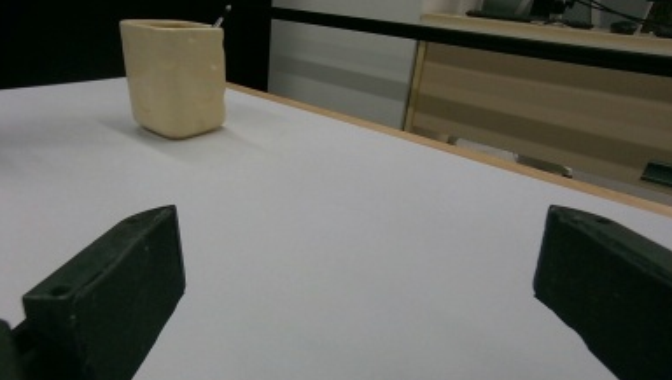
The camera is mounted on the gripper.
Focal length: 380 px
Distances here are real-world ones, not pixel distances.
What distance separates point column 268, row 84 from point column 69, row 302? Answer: about 198.3 centimeters
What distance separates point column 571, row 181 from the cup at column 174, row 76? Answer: about 45.4 centimeters
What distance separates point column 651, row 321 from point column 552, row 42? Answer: about 111.4 centimeters
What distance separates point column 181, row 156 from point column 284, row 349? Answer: about 24.9 centimeters
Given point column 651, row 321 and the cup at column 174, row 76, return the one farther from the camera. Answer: the cup at column 174, row 76
